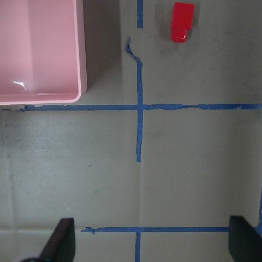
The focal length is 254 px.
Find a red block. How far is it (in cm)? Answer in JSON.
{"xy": [182, 21], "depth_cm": 40.0}
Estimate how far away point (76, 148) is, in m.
0.47
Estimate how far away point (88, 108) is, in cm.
45.7
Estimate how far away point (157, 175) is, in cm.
47.9
